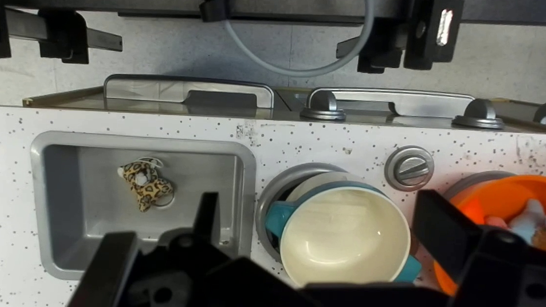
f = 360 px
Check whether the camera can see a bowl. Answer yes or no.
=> yes
